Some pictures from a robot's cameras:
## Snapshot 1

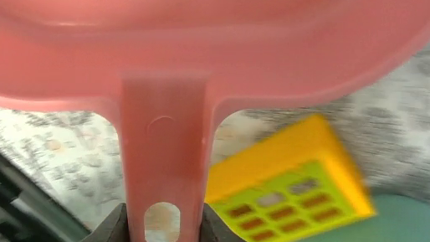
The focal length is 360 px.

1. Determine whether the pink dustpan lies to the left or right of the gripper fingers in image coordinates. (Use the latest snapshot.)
Left.
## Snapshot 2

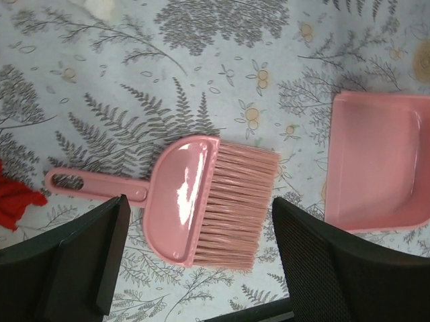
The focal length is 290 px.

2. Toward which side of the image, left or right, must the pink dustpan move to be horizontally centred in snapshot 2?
Left.
